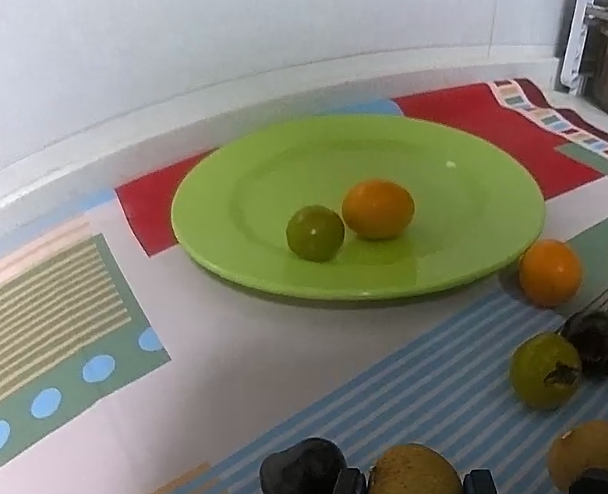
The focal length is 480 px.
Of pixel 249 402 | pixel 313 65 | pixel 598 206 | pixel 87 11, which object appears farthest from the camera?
pixel 313 65

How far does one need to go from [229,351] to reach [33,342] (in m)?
0.116

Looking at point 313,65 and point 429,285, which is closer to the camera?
point 429,285

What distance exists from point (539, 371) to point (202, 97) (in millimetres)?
295

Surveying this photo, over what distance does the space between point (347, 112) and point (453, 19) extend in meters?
0.163

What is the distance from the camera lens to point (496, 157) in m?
0.309

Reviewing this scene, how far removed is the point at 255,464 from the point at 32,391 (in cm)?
12.2

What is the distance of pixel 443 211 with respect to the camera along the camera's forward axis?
0.276 m

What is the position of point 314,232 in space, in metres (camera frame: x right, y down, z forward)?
(0.005, -0.007, 0.231)

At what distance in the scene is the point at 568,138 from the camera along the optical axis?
1.299 feet

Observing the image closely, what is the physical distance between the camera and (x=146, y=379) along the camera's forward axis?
7.74 inches

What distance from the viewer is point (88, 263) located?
10.84 inches

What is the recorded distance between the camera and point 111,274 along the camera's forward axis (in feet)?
0.863

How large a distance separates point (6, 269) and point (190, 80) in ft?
0.583

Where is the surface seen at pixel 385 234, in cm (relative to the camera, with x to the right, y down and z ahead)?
(4.1, -0.6, 24.5)

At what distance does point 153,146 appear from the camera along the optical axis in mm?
326

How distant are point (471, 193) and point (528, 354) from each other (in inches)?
5.89

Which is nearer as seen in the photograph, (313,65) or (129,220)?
(129,220)

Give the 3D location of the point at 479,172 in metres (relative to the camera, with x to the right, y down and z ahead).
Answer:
(0.113, -0.053, 0.301)

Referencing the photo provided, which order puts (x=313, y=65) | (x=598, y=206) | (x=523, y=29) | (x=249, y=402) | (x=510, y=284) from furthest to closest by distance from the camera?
(x=523, y=29) → (x=313, y=65) → (x=598, y=206) → (x=510, y=284) → (x=249, y=402)

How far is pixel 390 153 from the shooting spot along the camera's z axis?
0.339 metres

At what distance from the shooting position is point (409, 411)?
0.169 metres
